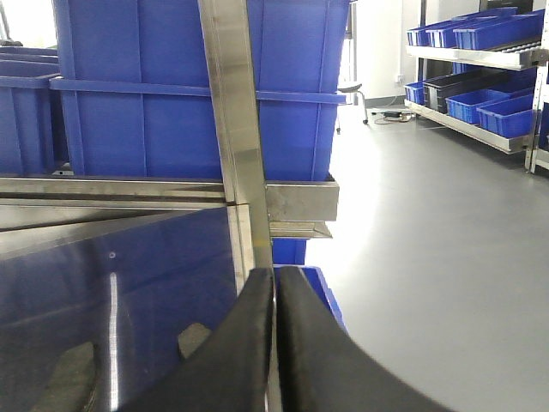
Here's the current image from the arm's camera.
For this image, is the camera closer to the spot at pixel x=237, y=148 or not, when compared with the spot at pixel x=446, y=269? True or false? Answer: True.
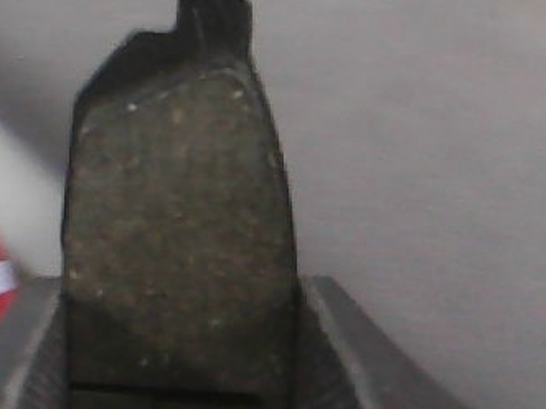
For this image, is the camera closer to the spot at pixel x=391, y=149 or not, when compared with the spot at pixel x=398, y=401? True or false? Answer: False.
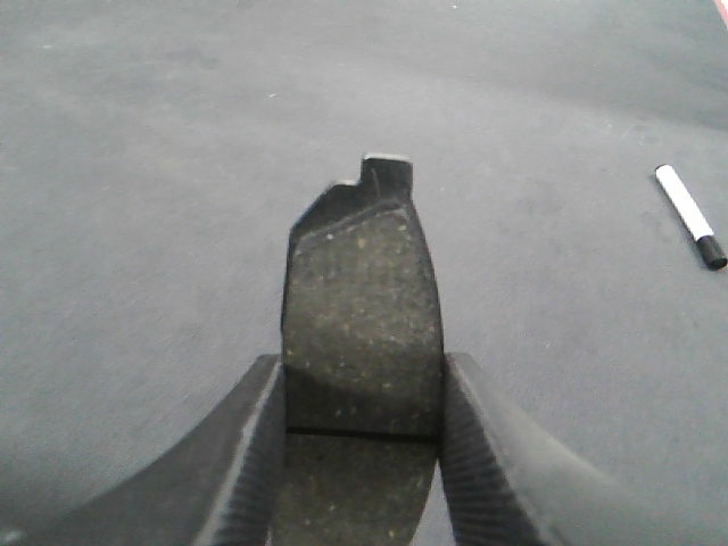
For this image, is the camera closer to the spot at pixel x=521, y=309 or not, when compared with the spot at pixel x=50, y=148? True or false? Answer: True.
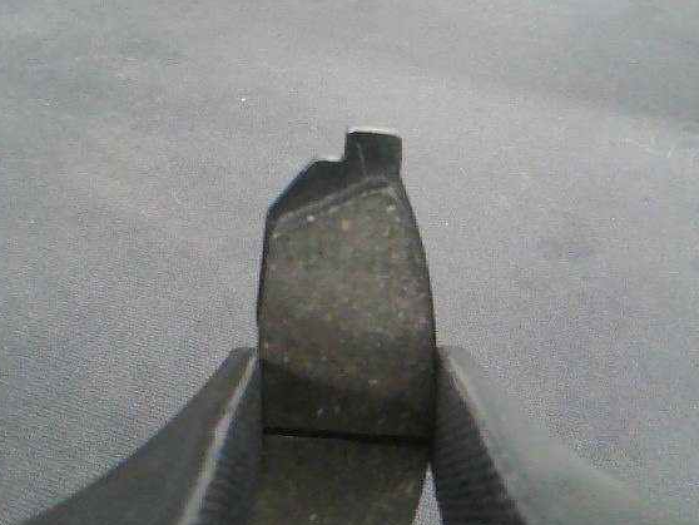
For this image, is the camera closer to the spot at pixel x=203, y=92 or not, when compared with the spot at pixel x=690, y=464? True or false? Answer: False.
